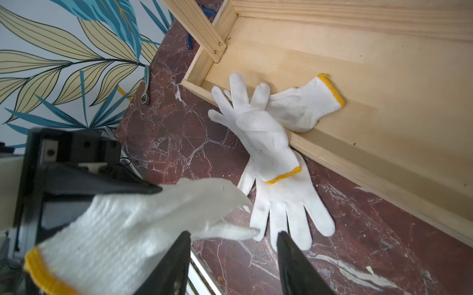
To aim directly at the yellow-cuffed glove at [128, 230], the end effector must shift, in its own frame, down.
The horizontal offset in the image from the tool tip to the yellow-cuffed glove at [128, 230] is 8 centimetres left.
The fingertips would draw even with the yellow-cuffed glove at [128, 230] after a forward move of 2 centimetres.
